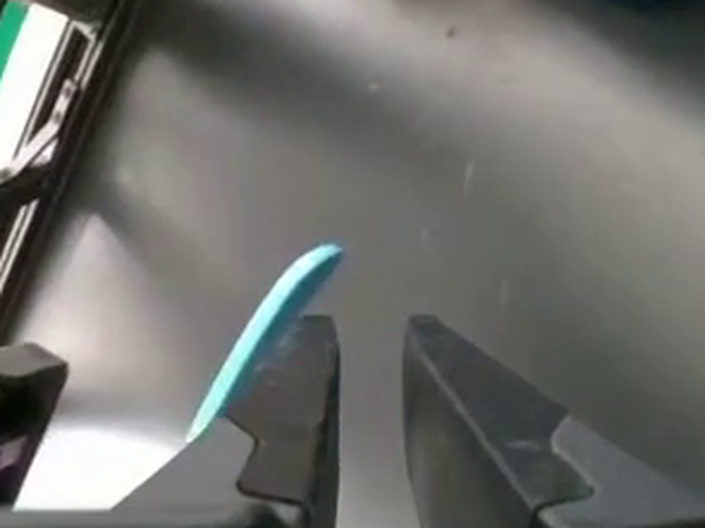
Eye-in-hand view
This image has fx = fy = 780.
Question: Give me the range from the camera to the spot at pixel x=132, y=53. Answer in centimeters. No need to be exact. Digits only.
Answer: 53

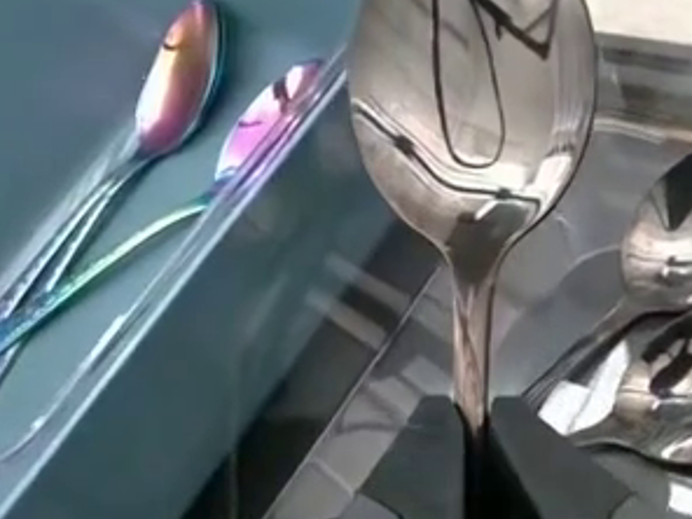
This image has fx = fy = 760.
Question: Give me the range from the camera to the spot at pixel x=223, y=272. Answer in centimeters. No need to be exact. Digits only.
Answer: 20

